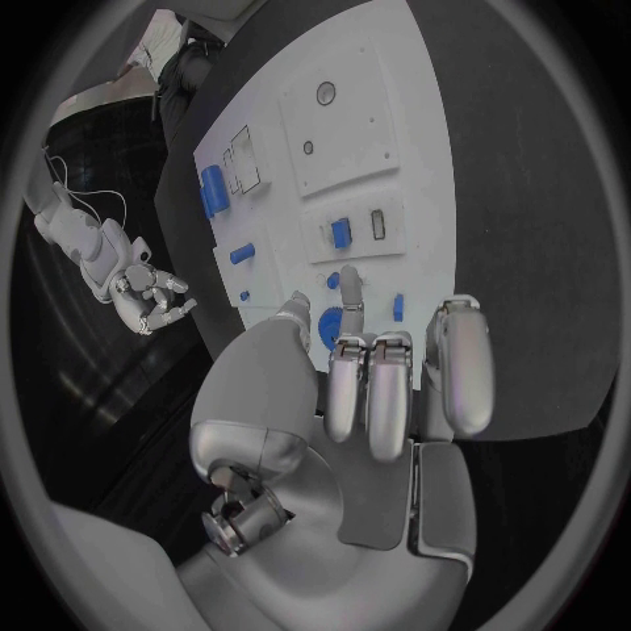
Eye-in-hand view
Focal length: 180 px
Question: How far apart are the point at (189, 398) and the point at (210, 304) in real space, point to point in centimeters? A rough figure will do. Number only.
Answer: 104

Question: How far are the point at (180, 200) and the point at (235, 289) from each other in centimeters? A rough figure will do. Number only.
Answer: 27

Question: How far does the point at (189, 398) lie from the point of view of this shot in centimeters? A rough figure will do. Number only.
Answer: 107

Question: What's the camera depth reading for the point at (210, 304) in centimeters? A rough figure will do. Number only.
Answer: 45

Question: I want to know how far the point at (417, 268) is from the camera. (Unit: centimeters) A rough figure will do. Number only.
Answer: 17

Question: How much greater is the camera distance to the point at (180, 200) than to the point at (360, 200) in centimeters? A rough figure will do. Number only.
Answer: 18

